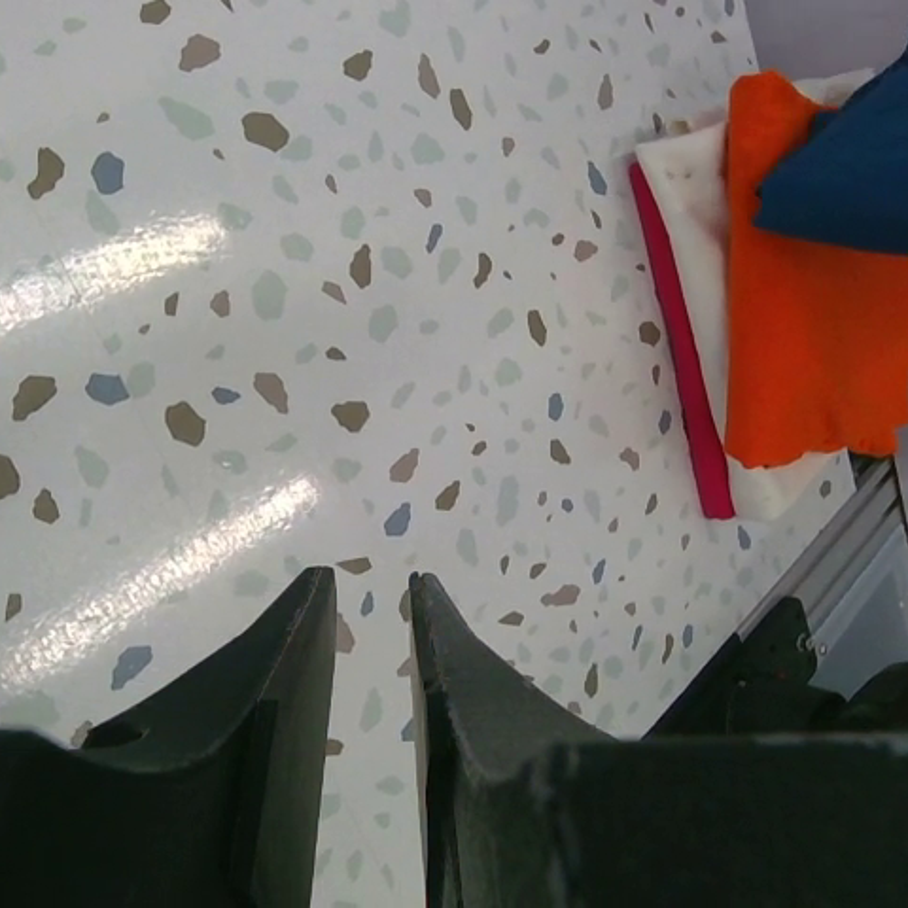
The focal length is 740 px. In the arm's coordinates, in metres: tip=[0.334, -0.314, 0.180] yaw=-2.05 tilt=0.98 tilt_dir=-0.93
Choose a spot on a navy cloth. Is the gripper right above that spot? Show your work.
Navy cloth: at (897, 171)
Where the gripper would land: (149, 522)
Gap right in the image ≈ 0.319 m
Gap up in the image ≈ 0.168 m
Image right, in the arm's axes = (cos(yaw), sin(yaw)) = (cos(-2.05), sin(-2.05)) = (-0.461, -0.887)
Image up, in the arm's axes = (-sin(yaw), cos(yaw)) = (0.887, -0.461)
Move = gap right * image right + gap up * image up = 0.319 * (-0.461, -0.887) + 0.168 * (0.887, -0.461) = (0.002, -0.360) m
Goal = tip + move = (0.334, -0.314) + (0.002, -0.360) = (0.336, -0.674) m
Distance to move = sqrt(0.002^2 + (-0.360)^2) = 0.360 m
Lined up (within 0.02 m)? 0.360 >= 0.02, so no
